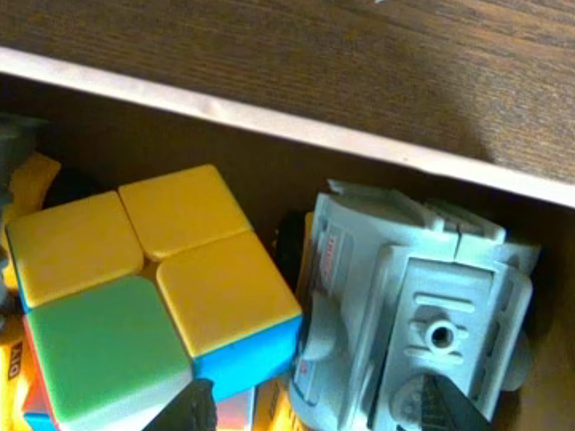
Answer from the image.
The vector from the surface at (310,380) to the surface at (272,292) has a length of 0.9 inches.
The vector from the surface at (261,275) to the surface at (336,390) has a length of 1.3 inches.
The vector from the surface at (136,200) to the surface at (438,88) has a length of 3.8 inches.
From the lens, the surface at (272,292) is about 4.9 inches away.
